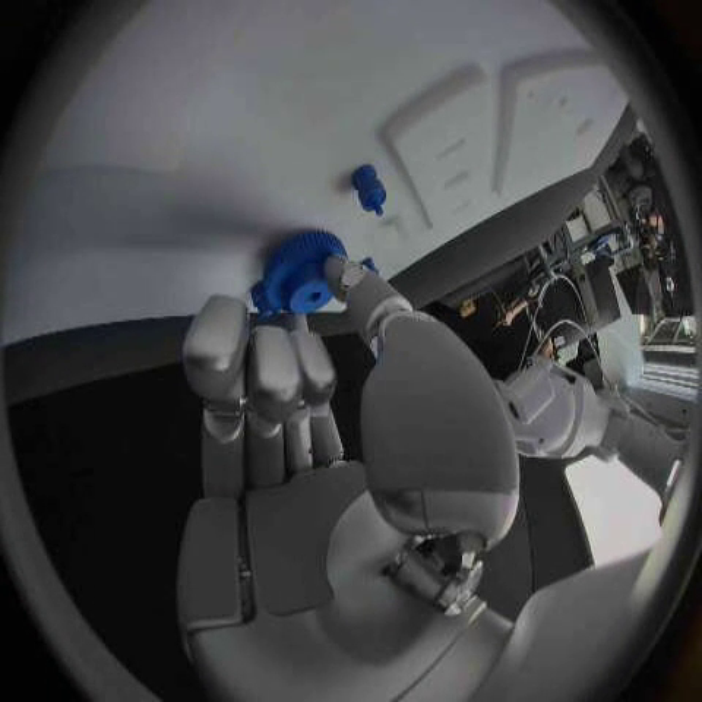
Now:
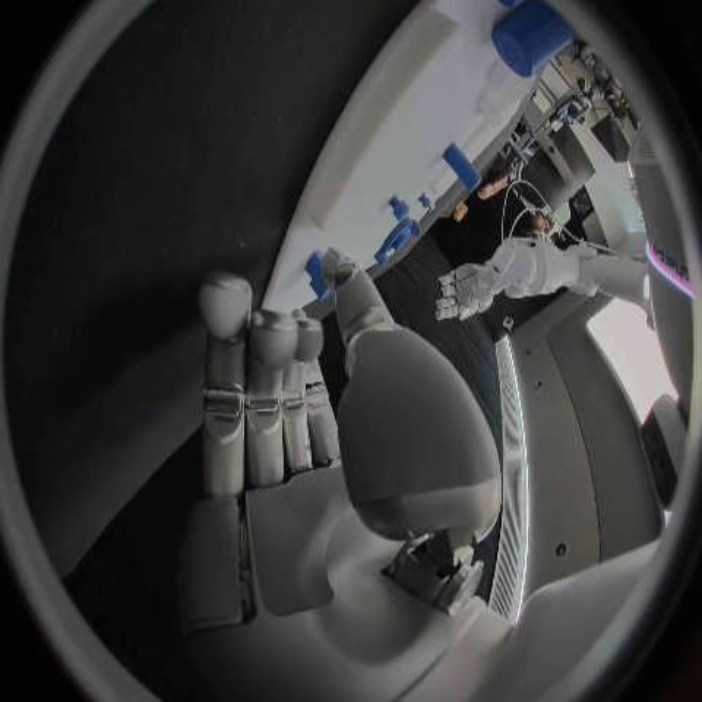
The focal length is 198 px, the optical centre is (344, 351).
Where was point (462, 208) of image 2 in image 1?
[470, 306]
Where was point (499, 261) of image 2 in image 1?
[521, 390]
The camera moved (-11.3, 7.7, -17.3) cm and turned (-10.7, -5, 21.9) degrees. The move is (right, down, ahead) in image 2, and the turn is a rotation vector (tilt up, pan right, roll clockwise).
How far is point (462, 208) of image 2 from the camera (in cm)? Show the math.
Same point in image 1: (470, 306)
Lens distortion: too large to triangulate
Estimated depth ≈ 171.1 cm
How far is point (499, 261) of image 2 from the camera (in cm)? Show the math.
Same point in image 1: (521, 390)
Lens distortion: too large to triangulate
Estimated depth ≈ 32.5 cm
